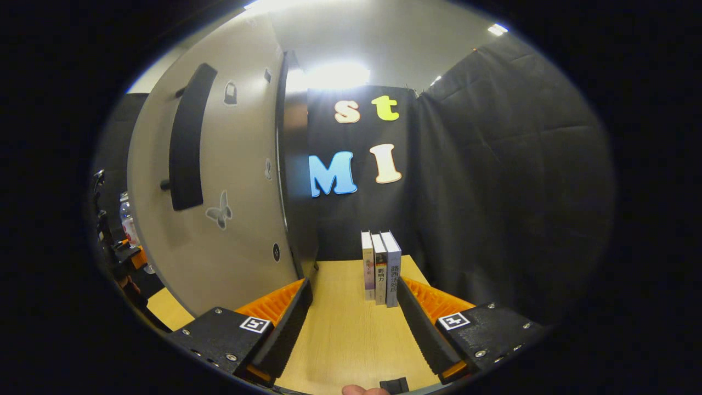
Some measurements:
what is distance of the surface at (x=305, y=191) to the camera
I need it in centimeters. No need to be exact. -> 59
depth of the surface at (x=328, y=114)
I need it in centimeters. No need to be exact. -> 113
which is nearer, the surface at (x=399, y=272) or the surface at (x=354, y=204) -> surface at (x=399, y=272)
